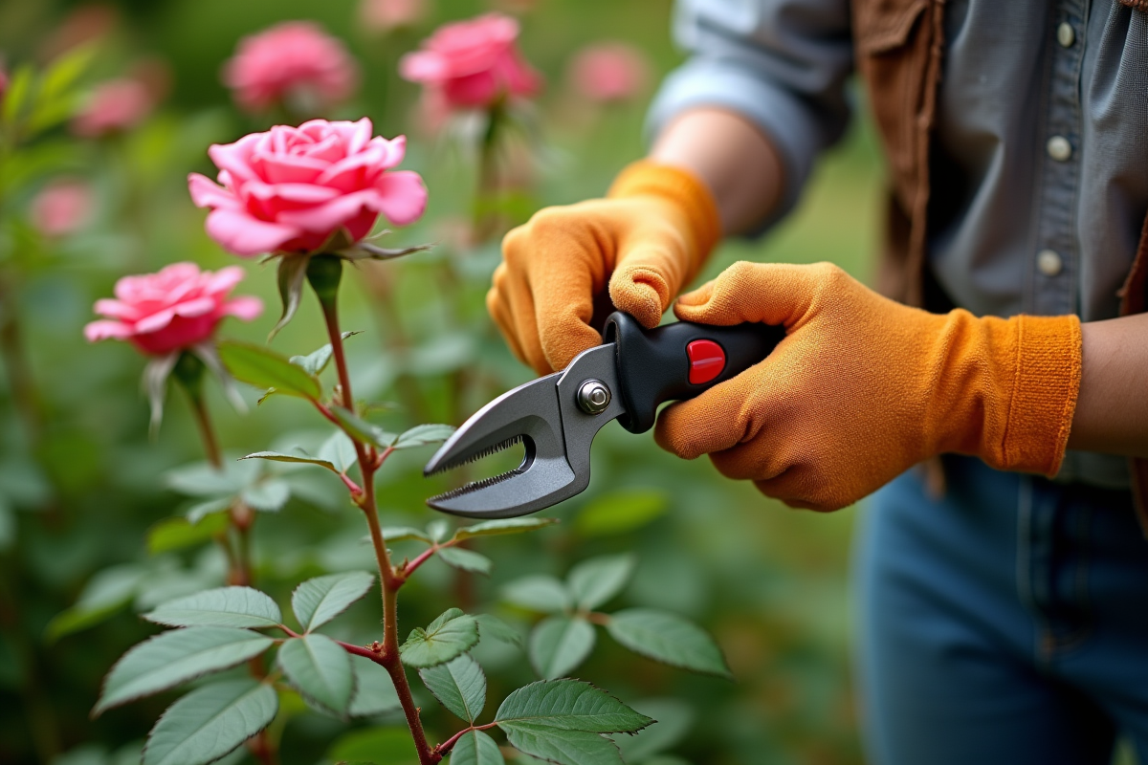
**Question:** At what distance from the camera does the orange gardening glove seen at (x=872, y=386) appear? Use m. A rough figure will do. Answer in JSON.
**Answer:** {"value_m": 0.51}

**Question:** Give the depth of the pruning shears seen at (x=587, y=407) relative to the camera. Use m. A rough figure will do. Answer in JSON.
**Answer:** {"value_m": 0.50}

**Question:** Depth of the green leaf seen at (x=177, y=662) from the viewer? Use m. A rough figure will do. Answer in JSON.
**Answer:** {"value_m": 0.44}

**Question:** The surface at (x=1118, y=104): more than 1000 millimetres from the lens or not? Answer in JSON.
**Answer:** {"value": false}

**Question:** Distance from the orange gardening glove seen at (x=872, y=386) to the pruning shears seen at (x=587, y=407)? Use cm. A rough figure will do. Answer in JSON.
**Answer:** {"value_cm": 12}

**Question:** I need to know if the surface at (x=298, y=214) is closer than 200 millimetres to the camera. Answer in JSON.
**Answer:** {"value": false}

